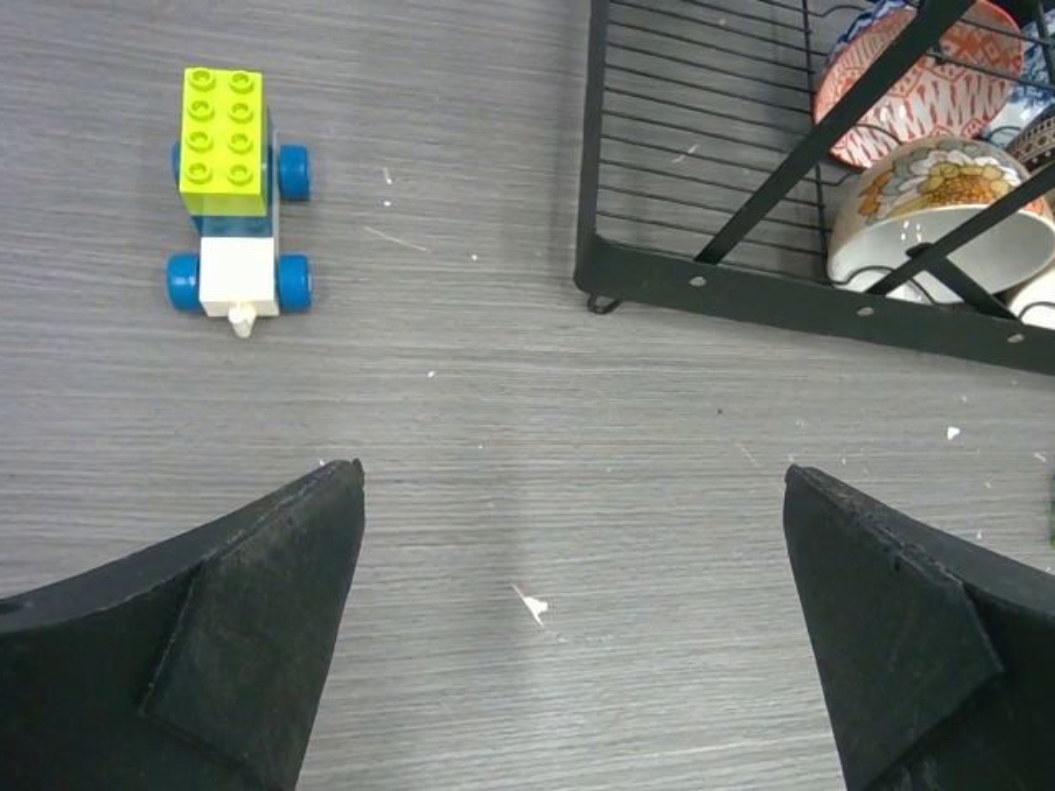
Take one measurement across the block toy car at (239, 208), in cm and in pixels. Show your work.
True span ≈ 11.9 cm
Edge pixels: (239, 71), (239, 336)
Apparent span = 336 - 71 = 265 px
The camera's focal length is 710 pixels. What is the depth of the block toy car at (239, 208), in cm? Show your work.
Distance from the camera = focal length × true span / apparent span = 710 × 11.9 / 265 = 31.9 cm
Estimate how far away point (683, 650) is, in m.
0.355
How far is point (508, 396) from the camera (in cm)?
37.3
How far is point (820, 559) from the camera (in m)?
0.127
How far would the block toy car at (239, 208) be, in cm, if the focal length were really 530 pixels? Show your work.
Distance from the camera = focal length × true span / apparent span = 530 × 11.9 / 265 = 23.8 cm
